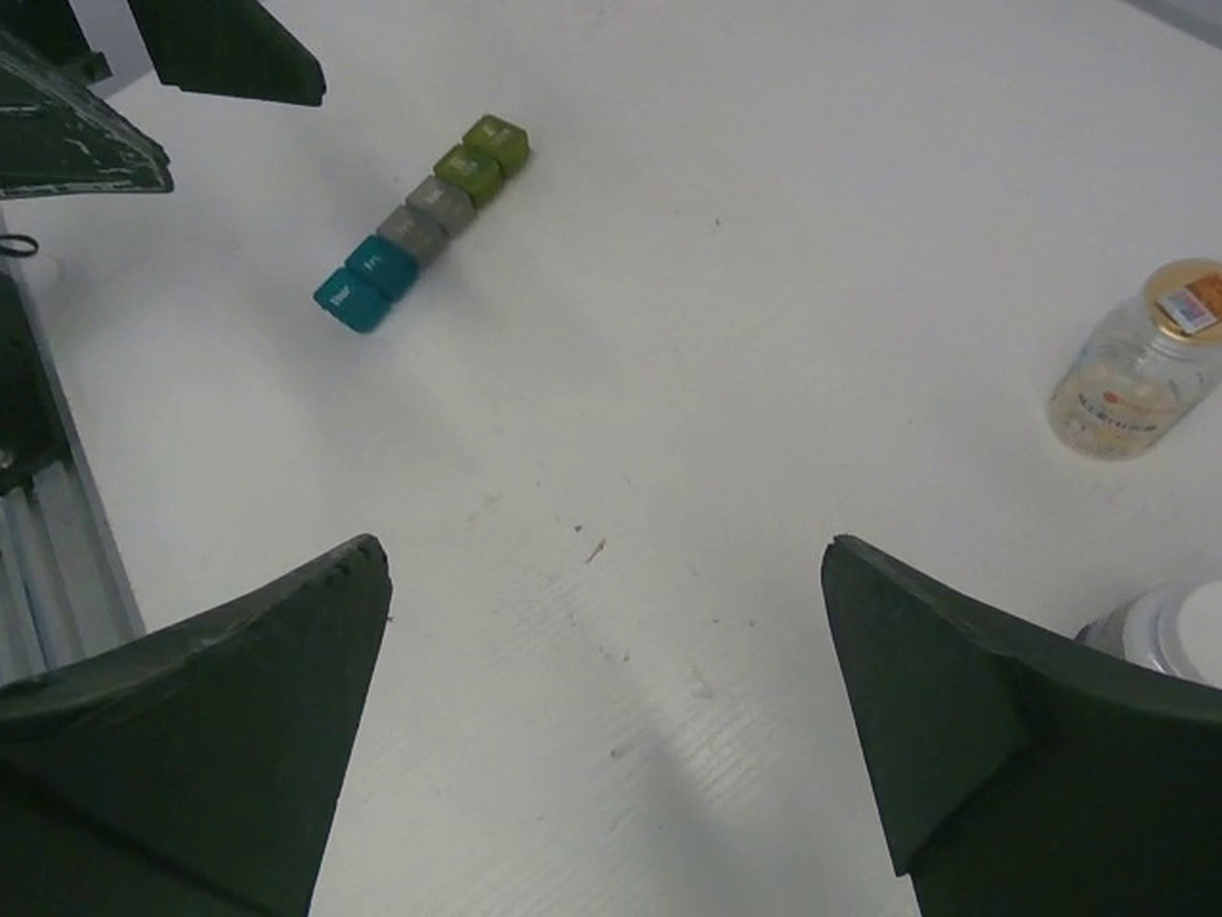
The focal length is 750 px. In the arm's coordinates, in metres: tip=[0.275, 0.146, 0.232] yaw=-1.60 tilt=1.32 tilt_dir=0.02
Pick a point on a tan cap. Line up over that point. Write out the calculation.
Tan cap: at (1180, 295)
Spot straight below the gripper: (702, 696)
Error right in the picture ≈ 0.195 m
Error up in the picture ≈ 0.129 m
Picture right, in the arm's axes = (cos(yaw), sin(yaw)) = (cos(-1.60), sin(-1.60)) = (-0.029, -1.000)
Picture up, in the arm's axes = (-sin(yaw), cos(yaw)) = (1.000, -0.029)
Move = error right * picture right + error up * picture up = 0.195 * (-0.029, -1.000) + 0.129 * (1.000, -0.029) = (0.123, -0.199) m
New position = tip + move = (0.275, 0.146) + (0.123, -0.199) = (0.398, -0.053) m
Length of the move = sqrt(0.123^2 + (-0.199)^2) = 0.234 m
Lined up already (within 0.02 m)? 0.234 >= 0.02, so no
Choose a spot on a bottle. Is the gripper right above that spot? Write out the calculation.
Bottle: at (1148, 363)
Spot straight below the gripper: (702, 696)
Error right in the picture ≈ 0.187 m
Error up in the picture ≈ 0.112 m
Picture right, in the arm's axes = (cos(yaw), sin(yaw)) = (cos(-1.60), sin(-1.60)) = (-0.029, -1.000)
Picture up, in the arm's axes = (-sin(yaw), cos(yaw)) = (1.000, -0.029)
Move = error right * picture right + error up * picture up = 0.187 * (-0.029, -1.000) + 0.112 * (1.000, -0.029) = (0.107, -0.190) m
New position = tip + move = (0.275, 0.146) + (0.107, -0.190) = (0.382, -0.044) m
Length of the move = sqrt(0.107^2 + (-0.190)^2) = 0.218 m
Lined up (within 0.02 m)? 0.218 >= 0.02, so no
